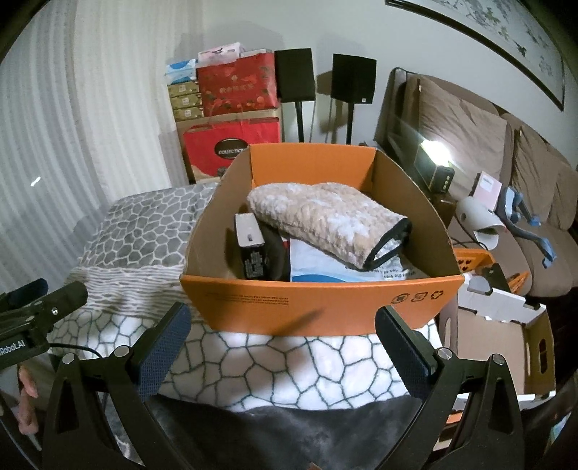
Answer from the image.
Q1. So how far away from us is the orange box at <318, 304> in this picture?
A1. 16.5cm

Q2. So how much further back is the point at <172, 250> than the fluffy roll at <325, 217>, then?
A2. 10.8cm

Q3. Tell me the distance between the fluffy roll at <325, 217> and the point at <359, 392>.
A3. 17.7cm

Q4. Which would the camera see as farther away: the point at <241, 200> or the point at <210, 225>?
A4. The point at <241, 200>

